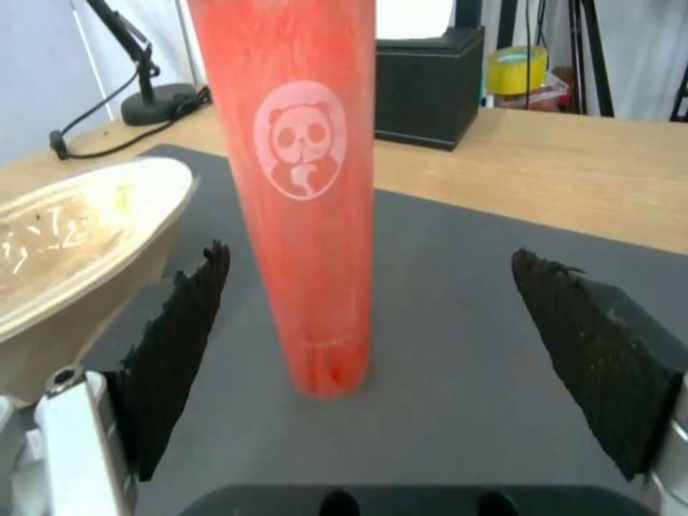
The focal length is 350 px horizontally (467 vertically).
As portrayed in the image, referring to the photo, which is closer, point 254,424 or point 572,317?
point 572,317

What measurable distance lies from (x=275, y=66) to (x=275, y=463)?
14.4 cm

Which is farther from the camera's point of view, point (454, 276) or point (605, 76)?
point (605, 76)

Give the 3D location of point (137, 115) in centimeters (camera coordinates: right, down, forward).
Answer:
(-38.9, -20.2, 64.9)

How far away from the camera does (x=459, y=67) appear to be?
15.26 inches

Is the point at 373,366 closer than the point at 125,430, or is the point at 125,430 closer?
the point at 125,430

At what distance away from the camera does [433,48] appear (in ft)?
1.284

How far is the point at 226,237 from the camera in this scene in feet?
1.057

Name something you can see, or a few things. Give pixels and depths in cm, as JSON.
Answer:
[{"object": "cup", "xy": [301, 178], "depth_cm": 13.5}]

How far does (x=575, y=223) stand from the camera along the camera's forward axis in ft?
0.990

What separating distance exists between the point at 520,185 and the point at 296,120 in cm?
30.6

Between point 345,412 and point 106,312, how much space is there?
16.3cm

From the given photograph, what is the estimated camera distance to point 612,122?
452 millimetres

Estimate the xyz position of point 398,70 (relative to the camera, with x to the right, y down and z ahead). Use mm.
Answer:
(64, -170, 418)

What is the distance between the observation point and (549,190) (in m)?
0.345

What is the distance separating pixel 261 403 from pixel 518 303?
176mm

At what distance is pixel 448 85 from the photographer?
15.65 inches

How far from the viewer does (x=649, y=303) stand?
0.230 metres
